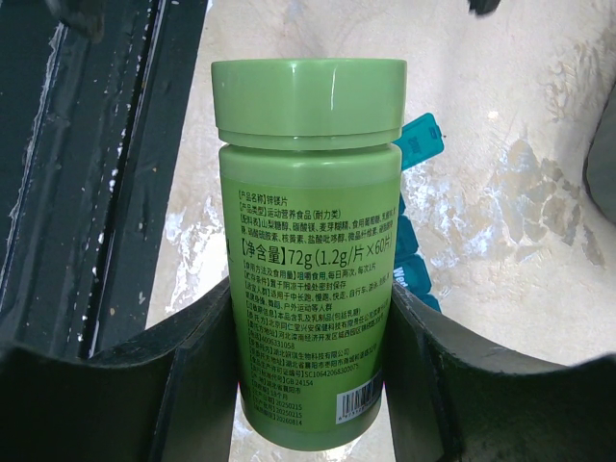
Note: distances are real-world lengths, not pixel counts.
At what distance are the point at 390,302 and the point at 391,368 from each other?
2.1 centimetres

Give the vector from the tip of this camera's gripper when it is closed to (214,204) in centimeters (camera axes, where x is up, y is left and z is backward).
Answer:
(4.2, 7.5, -13.4)

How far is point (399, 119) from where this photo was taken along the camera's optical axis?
0.310 feet

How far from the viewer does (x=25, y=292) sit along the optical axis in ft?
0.871

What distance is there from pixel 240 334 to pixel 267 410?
23mm

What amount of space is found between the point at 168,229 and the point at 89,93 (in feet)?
0.398

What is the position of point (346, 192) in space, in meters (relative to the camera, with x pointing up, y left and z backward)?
(0.010, -0.007, -0.087)

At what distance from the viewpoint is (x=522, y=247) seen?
0.290 m

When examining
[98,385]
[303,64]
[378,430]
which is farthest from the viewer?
[378,430]

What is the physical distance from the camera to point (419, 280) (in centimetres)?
26.1

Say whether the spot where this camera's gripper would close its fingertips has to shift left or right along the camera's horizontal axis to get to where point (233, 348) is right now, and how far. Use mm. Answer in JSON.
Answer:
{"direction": "left", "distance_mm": 24}

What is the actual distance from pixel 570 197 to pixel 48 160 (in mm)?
401

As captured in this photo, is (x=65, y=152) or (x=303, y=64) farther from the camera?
(x=65, y=152)

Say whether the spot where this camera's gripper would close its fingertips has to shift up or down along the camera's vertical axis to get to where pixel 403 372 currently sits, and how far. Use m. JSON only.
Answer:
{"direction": "down", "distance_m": 0.020}

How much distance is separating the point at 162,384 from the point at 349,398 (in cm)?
6.1

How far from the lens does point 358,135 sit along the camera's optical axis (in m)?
0.084

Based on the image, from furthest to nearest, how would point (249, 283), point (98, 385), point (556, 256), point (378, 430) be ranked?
point (556, 256) > point (378, 430) > point (249, 283) > point (98, 385)

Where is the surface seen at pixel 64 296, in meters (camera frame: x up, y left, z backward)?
(-0.043, 0.179, -0.267)

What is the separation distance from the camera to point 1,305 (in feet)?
0.862

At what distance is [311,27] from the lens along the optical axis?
304 millimetres

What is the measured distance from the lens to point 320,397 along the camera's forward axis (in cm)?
10.5

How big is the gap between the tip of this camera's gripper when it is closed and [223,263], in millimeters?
146

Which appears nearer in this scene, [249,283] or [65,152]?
[249,283]

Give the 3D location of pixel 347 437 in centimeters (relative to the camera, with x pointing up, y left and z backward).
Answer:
(-6.1, -1.0, -11.4)

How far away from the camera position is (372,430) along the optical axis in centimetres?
26.9
